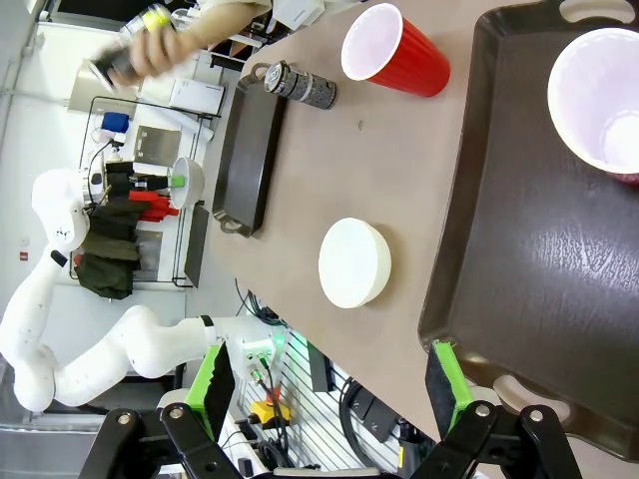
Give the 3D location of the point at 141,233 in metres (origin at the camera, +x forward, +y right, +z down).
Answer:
(3.682, -2.035, -0.163)

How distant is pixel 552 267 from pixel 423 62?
9.81 inches

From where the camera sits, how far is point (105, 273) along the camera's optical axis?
10.474 ft

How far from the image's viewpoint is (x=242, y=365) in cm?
92.2

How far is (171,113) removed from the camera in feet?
11.775

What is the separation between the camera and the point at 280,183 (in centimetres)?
69.8

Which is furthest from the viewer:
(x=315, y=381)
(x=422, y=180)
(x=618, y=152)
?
(x=315, y=381)

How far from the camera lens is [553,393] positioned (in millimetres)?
263

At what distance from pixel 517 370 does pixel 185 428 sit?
1.022 ft

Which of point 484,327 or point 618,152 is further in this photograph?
point 484,327

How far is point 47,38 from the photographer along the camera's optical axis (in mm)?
2524

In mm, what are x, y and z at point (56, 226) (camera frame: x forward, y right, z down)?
(616, -563, -45)

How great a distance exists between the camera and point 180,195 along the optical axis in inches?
29.88

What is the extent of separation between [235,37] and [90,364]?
3.017 m

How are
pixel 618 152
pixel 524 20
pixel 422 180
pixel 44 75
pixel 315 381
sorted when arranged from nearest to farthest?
pixel 618 152, pixel 524 20, pixel 422 180, pixel 315 381, pixel 44 75

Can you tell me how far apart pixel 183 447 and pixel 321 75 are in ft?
2.100

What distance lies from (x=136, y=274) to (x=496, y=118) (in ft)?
13.560

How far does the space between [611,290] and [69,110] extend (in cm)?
417.2

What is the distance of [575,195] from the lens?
264mm

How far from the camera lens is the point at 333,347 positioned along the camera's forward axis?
534mm

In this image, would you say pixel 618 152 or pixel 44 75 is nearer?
pixel 618 152

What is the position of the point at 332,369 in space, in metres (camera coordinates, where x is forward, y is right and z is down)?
(0.766, 0.019, 0.268)
